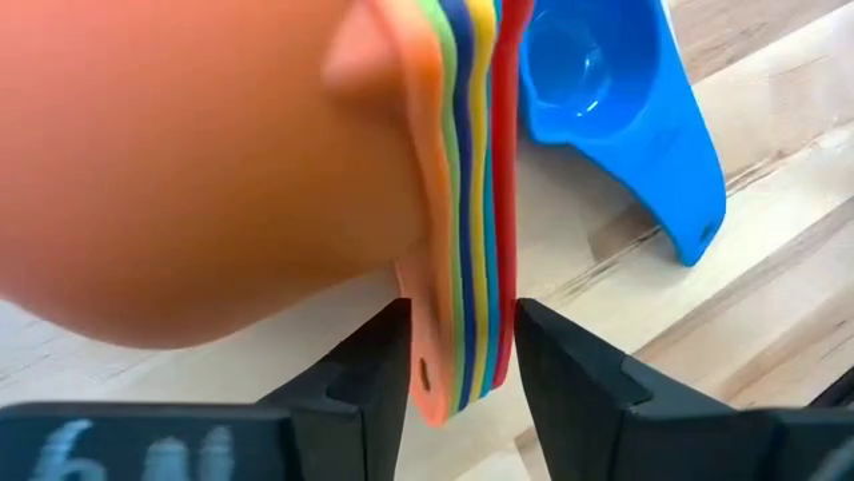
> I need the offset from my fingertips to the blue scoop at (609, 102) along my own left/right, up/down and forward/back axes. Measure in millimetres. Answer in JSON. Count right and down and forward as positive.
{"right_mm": 46, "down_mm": -51, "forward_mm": 47}
